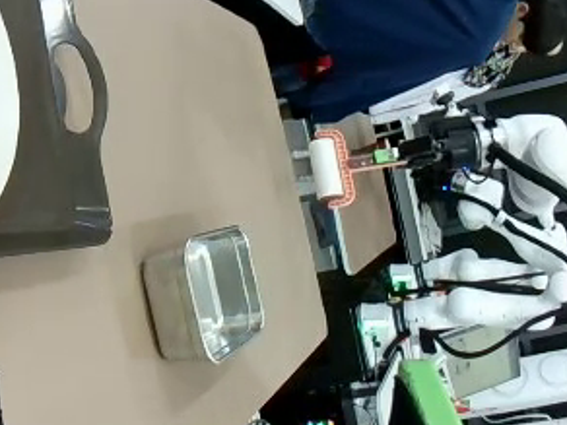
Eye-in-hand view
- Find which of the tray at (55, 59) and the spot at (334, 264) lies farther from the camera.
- The spot at (334, 264)
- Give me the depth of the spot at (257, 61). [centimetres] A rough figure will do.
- About 123 centimetres
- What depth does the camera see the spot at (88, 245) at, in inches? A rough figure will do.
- About 22 inches
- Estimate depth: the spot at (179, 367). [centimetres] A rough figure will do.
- About 71 centimetres
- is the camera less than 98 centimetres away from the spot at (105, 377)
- Yes
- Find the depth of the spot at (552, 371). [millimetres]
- About 4031 millimetres
